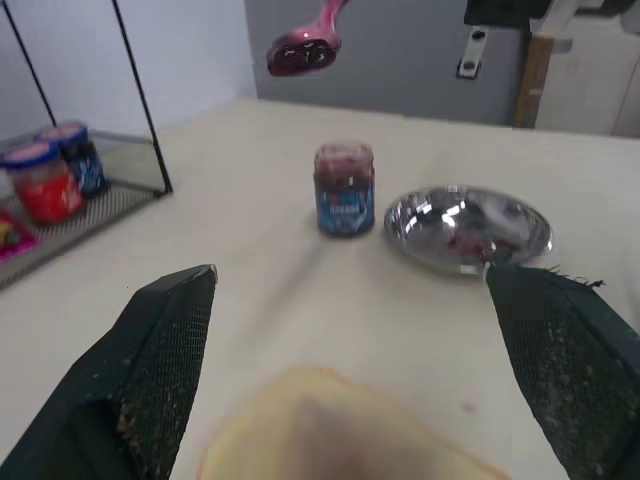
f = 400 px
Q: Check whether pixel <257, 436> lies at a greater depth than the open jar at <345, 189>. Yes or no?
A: no
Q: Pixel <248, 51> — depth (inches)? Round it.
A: roughly 35 inches
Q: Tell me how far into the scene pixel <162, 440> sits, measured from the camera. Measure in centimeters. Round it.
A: roughly 7 centimeters
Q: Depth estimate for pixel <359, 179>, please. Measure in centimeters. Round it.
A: roughly 34 centimeters
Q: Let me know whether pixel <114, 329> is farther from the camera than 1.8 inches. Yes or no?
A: yes
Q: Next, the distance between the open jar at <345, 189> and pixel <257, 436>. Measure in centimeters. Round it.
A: roughly 21 centimeters
